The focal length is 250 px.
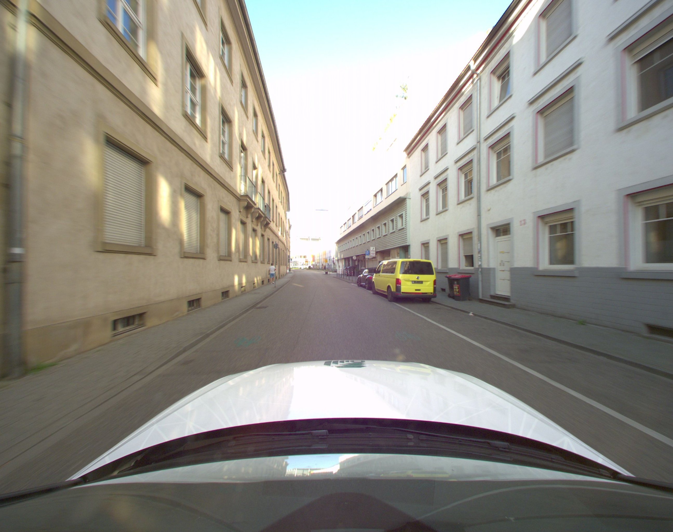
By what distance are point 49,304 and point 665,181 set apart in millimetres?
10767

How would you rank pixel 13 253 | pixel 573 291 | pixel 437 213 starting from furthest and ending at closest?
1. pixel 437 213
2. pixel 573 291
3. pixel 13 253

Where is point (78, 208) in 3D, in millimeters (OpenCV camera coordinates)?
(-4414, -924, 4231)

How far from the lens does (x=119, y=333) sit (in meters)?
5.18

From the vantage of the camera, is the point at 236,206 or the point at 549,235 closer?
the point at 549,235

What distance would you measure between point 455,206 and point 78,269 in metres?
13.1

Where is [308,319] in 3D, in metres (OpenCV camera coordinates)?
(-0.97, 1.57, 7.34)

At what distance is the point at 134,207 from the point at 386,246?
1908 centimetres

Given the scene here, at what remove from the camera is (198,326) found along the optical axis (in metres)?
6.25

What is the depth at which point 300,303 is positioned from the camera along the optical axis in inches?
413

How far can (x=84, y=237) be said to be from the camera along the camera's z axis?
4.36m

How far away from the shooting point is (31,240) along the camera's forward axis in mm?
3537

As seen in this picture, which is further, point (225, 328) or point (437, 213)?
point (437, 213)

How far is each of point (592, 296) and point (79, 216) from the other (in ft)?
35.2

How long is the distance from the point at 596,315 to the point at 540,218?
10.1 feet

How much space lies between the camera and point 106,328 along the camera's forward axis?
478 cm

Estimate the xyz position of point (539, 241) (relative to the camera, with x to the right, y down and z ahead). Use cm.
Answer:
(601, -69, 764)

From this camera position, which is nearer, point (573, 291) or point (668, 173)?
point (668, 173)

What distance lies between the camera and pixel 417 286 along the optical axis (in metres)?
10.5

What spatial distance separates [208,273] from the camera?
934 centimetres

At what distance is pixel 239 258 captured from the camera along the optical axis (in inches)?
514

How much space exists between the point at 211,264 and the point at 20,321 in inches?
249

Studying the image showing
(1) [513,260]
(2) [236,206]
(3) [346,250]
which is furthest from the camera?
(3) [346,250]
